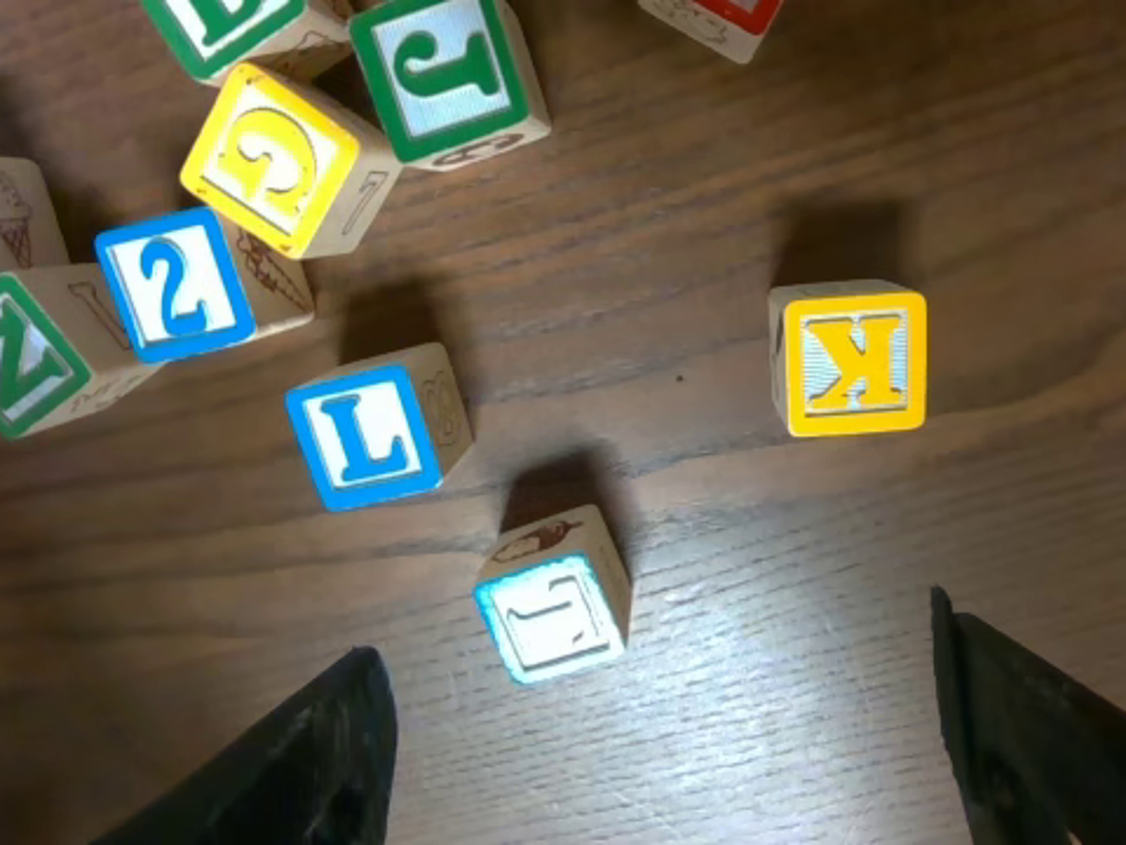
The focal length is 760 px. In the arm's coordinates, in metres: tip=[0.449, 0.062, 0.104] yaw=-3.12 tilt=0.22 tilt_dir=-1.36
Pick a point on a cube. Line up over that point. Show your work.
Cube: at (845, 325)
Where the gripper would land: (661, 463)
Offset right in the picture ≈ 0.040 m
Offset up in the picture ≈ 0.040 m
Picture right, in the arm's axes = (cos(yaw), sin(yaw)) = (cos(-3.12), sin(-3.12)) = (-1.000, -0.022)
Picture up, in the arm's axes = (-sin(yaw), cos(yaw)) = (0.022, -1.000)
Move = offset right * picture right + offset up * picture up = 0.040 * (-1.000, -0.022) + 0.040 * (0.022, -1.000) = (-0.039, -0.041) m
Goal = tip + move = (0.449, 0.062) + (-0.039, -0.041) = (0.410, 0.021) m
Distance to move = sqrt((-0.039)^2 + (-0.041)^2) = 0.057 m
Lined up before moving (within 0.02 m)? 0.057 >= 0.02, so no
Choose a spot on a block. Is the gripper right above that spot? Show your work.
Block: at (444, 50)
Where the gripper would land: (661, 463)
Offset right in the picture ≈ -0.044 m
Offset up in the picture ≈ 0.094 m
Picture right, in the arm's axes = (cos(yaw), sin(yaw)) = (cos(-3.12), sin(-3.12)) = (-1.000, -0.022)
Picture up, in the arm's axes = (-sin(yaw), cos(yaw)) = (0.022, -1.000)
Move = offset right * picture right + offset up * picture up = -0.044 * (-1.000, -0.022) + 0.094 * (0.022, -1.000) = (0.046, -0.093) m
Goal = tip + move = (0.449, 0.062) + (0.046, -0.093) = (0.495, -0.031) m
Distance to move = sqrt(0.046^2 + (-0.093)^2) = 0.104 m
Lined up (within 0.02 m)? 0.104 >= 0.02, so no
